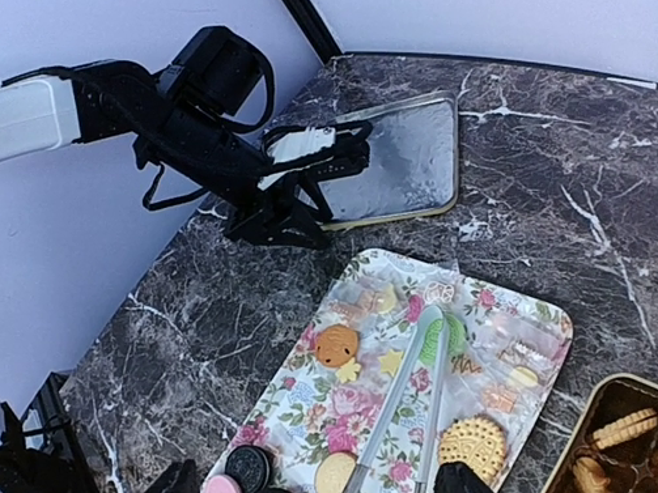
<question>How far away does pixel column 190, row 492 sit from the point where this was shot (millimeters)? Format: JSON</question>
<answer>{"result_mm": 88}</answer>
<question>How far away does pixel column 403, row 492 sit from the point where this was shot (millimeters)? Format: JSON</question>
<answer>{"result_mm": 284}</answer>
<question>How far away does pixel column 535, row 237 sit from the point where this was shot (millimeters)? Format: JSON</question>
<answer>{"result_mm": 356}</answer>
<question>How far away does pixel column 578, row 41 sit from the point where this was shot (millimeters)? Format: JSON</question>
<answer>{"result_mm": 429}</answer>
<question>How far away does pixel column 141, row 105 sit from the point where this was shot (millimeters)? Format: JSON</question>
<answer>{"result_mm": 312}</answer>
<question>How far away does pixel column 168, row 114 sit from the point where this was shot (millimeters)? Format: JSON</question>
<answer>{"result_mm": 329}</answer>
